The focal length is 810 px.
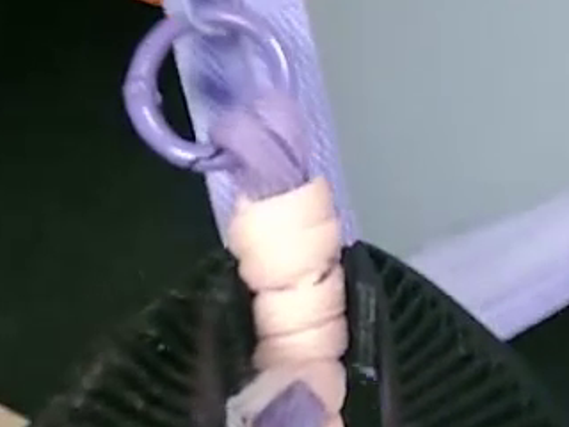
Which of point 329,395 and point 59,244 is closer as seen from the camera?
point 329,395

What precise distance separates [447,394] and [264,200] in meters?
0.031

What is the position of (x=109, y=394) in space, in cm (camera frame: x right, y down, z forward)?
(-1.7, 1.8, 8.4)

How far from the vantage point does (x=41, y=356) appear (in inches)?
8.74

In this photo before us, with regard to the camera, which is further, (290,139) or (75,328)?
(75,328)

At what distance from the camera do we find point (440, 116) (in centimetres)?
16.6

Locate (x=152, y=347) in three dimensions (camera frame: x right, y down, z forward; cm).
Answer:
(-1.4, 1.4, 8.9)

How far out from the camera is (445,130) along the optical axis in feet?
0.550

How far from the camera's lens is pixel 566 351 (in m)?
0.240

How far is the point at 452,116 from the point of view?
0.167 metres

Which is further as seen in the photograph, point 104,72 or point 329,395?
point 104,72

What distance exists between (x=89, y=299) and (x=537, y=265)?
4.55 inches

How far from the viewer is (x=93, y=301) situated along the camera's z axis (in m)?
0.219

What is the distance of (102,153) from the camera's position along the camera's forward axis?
210mm

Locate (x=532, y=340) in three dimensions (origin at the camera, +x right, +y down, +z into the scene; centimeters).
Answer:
(7.4, 3.8, 23.8)

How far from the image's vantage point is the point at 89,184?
8.33 inches

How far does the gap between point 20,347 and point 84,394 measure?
0.147m

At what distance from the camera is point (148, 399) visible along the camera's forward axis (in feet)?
0.276

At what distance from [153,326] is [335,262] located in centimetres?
2.3
